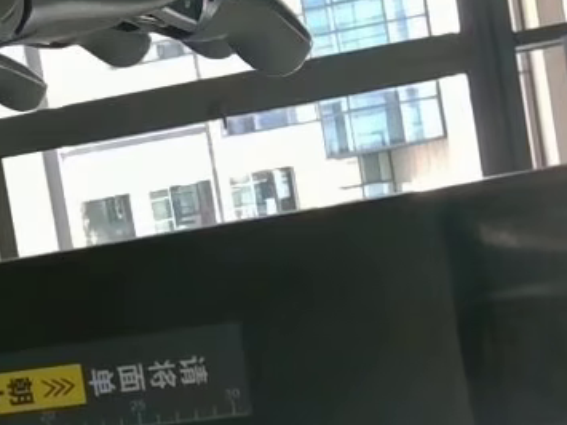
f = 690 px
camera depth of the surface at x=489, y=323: 0.312 m
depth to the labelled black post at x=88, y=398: 0.311 m
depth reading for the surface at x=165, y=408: 0.311 m
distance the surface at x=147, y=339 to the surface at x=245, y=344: 0.044 m
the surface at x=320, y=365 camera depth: 0.312 m
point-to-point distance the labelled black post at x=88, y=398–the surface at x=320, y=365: 0.108 m
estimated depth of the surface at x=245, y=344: 0.311 m
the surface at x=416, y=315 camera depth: 0.312 m
